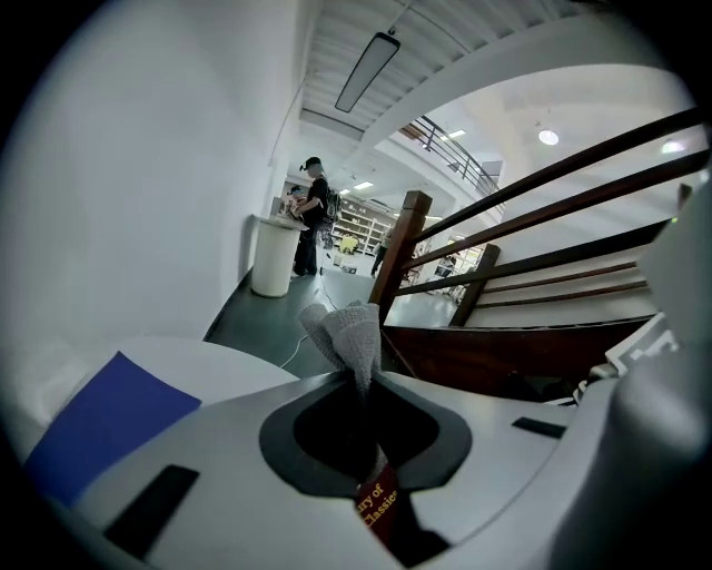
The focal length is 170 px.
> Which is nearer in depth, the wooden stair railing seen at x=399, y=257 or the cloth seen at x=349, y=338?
cloth
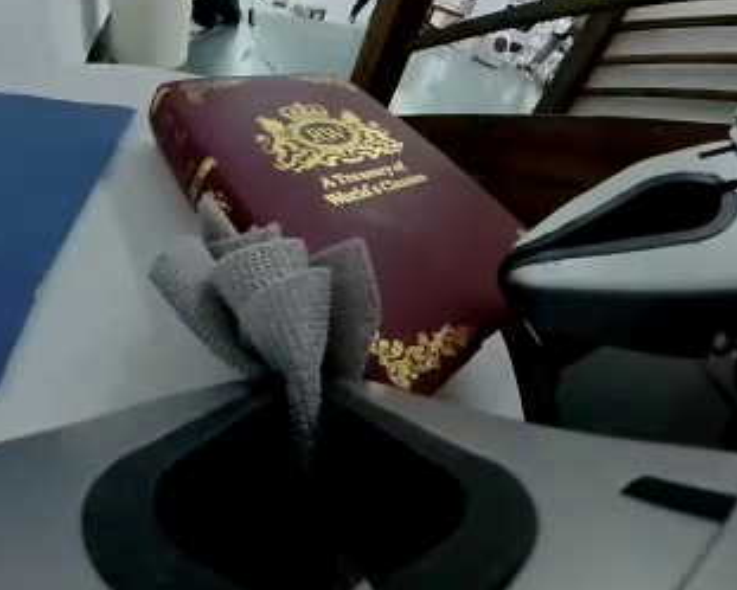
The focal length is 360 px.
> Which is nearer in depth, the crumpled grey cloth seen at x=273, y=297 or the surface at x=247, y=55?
crumpled grey cloth seen at x=273, y=297
